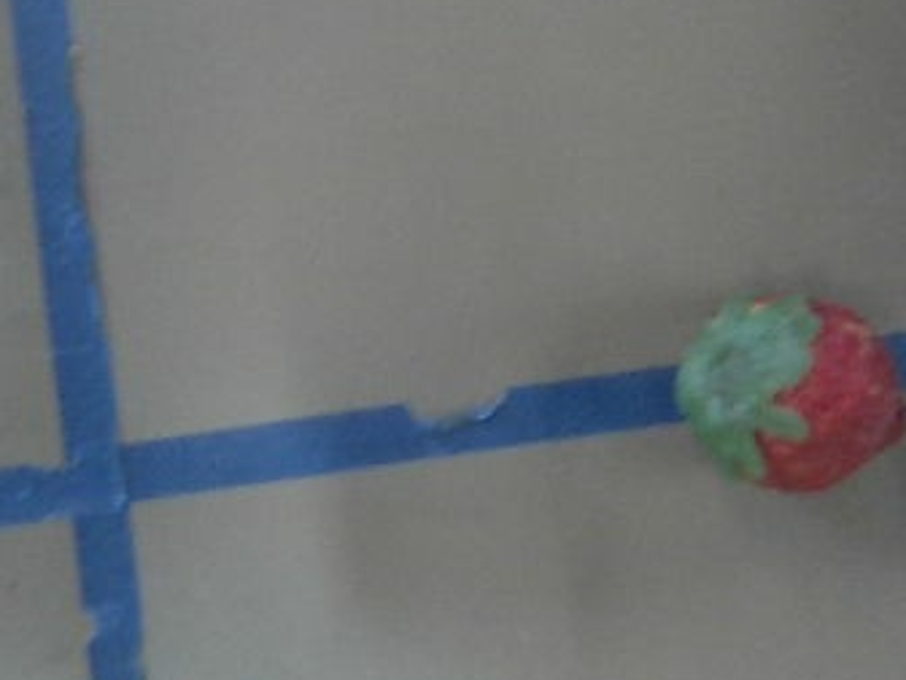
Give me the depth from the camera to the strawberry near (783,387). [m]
It's about 0.185 meters away.

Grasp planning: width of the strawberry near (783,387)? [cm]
2.9 centimeters or so.

